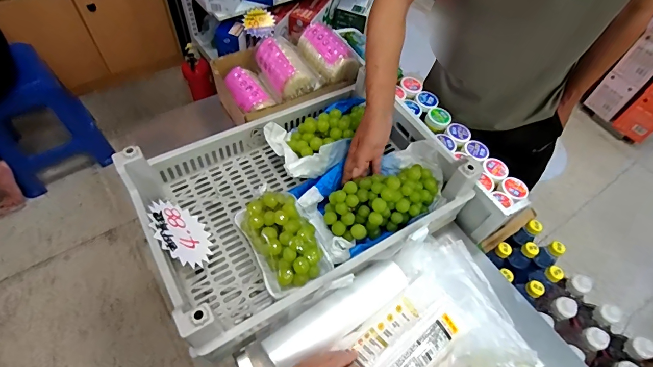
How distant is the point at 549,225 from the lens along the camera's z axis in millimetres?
1869

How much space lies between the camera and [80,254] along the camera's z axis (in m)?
1.552

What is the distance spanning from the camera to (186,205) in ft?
2.355

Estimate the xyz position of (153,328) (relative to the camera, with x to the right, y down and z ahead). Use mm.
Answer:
(-663, 554, 1385)

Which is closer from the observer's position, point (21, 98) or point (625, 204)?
point (21, 98)

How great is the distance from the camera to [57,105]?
1.725 metres

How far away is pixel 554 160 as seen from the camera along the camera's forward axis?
6.816 feet

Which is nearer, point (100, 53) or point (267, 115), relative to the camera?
point (267, 115)

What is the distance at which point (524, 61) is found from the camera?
2.655ft

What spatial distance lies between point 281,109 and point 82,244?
1.323 m

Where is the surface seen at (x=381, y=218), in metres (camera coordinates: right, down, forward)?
(0.101, 0.064, 0.660)

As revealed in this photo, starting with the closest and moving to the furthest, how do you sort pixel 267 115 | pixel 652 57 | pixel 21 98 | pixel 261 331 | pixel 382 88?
pixel 261 331 → pixel 382 88 → pixel 267 115 → pixel 21 98 → pixel 652 57

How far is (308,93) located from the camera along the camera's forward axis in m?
0.814

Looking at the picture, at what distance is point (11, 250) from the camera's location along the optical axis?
152.4 cm

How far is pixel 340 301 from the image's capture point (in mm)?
605

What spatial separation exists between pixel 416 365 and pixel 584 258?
165.3 centimetres

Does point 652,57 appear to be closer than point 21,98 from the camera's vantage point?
No

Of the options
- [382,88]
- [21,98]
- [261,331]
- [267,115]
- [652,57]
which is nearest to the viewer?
[261,331]

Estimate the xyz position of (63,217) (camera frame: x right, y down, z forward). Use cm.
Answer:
(-122.3, 15.7, 167.9)

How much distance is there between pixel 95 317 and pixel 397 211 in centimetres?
134.5

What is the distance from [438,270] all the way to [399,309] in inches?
5.04

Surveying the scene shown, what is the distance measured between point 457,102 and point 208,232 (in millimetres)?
723

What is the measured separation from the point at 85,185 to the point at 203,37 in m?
0.933
